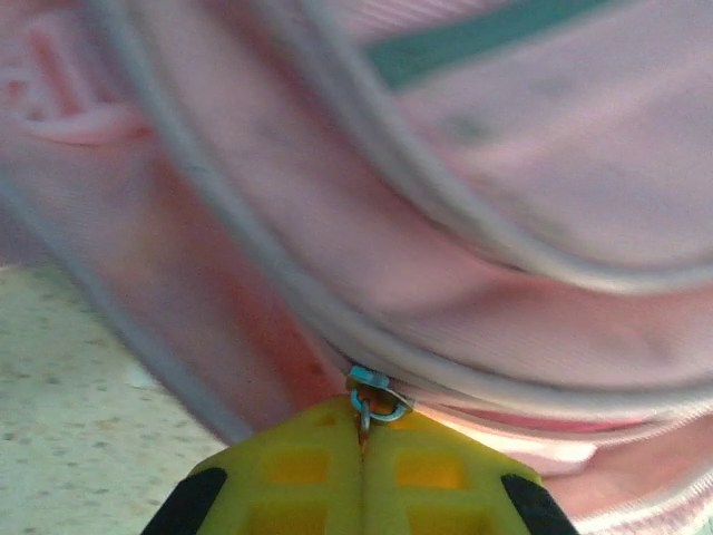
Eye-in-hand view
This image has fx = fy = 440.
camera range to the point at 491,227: 7.8 cm
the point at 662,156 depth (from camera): 8.4 cm
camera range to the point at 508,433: 9.3 cm
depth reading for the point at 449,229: 8.0 cm
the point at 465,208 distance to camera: 7.7 cm
